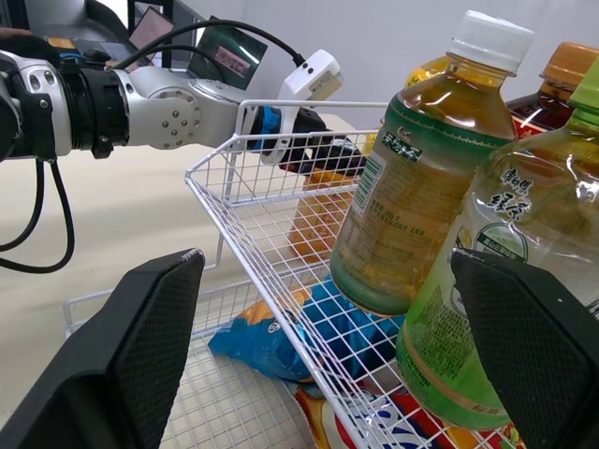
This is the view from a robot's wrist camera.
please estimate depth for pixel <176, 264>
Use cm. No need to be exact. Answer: About 8 cm.
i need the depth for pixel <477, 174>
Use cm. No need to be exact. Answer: About 14 cm.
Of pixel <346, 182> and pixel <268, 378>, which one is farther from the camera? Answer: Pixel <346, 182>.
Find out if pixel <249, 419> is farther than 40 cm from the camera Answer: No.
